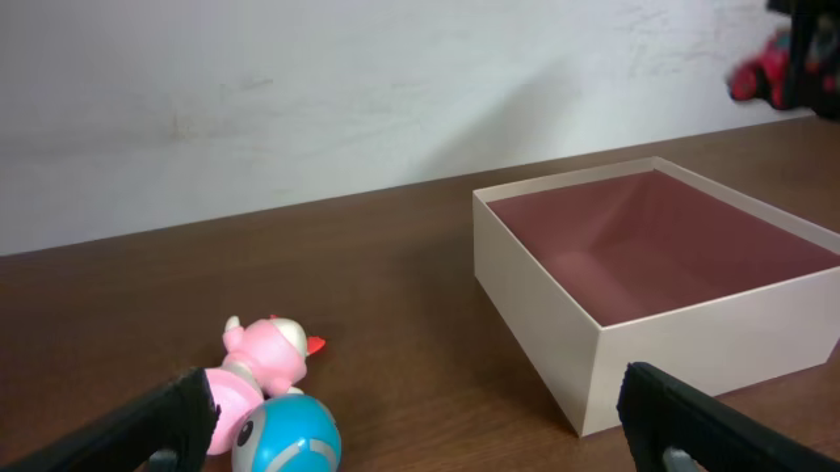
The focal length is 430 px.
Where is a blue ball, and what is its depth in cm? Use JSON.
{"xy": [286, 438], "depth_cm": 22.1}
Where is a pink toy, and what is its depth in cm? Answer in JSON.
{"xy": [269, 346], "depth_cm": 30.5}
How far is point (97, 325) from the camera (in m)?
0.411
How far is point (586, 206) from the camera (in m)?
0.423
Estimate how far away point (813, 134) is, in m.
0.685
